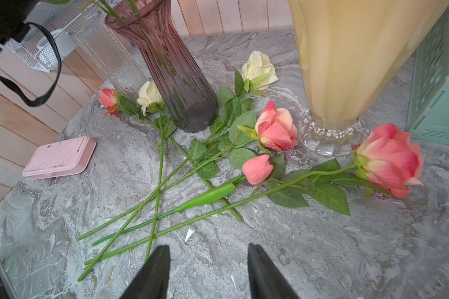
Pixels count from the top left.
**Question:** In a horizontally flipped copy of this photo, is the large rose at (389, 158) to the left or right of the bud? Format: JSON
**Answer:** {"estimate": "left"}

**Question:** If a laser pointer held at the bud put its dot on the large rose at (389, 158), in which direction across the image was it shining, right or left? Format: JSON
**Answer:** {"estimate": "right"}

